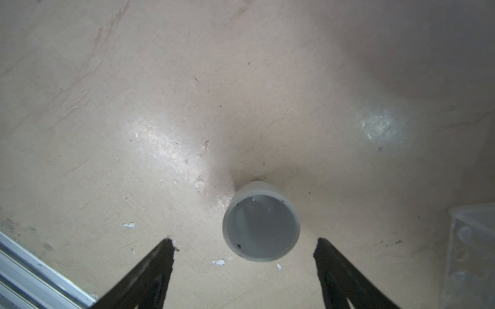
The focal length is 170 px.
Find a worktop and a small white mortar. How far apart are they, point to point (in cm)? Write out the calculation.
Worktop: at (133, 107), depth ≈ 12.7 cm
Small white mortar: at (261, 227), depth ≈ 12.3 cm
Gap in the image plane ≈ 12.2 cm
Depth gap = 12.7 - 12.3 = 0.4 cm
Straight-line distance = √(gap in the image plane² + depth gap²) = √(12.2² + 0.4²) = 12.2 cm
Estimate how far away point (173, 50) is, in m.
0.119
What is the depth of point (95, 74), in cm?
12.3
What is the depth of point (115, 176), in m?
0.137
